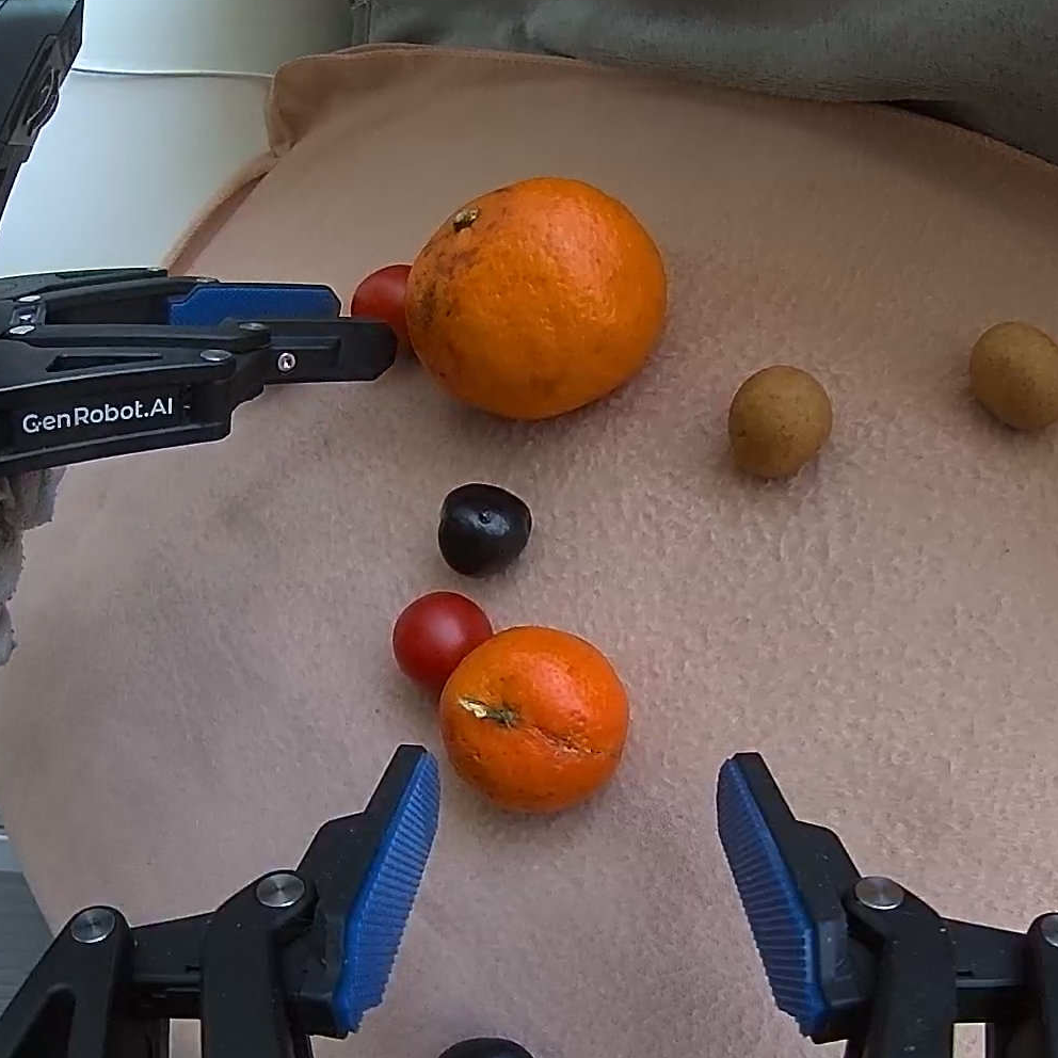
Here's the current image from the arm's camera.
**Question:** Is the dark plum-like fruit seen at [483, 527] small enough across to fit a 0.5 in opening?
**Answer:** no

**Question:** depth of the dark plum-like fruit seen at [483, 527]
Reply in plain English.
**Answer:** Estimated at 6.2 in.

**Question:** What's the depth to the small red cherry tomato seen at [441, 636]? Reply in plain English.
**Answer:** Somewhere near 6.0 in.

